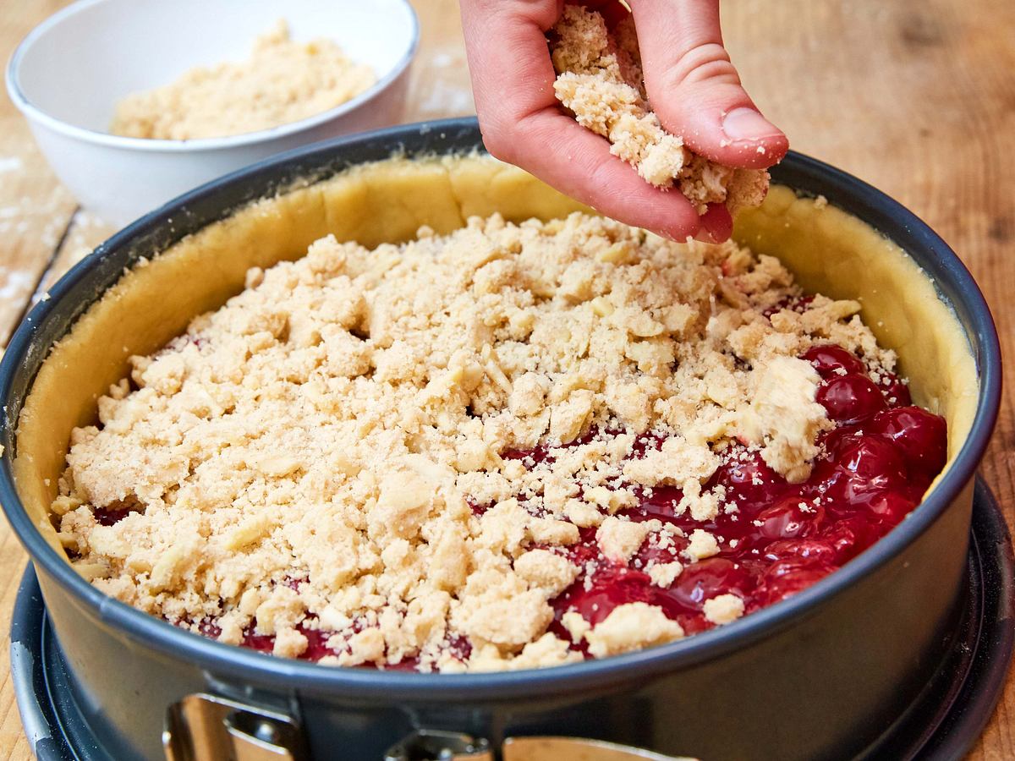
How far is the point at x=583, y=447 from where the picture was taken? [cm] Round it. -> 42
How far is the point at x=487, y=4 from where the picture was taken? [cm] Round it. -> 43
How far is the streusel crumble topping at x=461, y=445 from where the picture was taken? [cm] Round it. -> 42
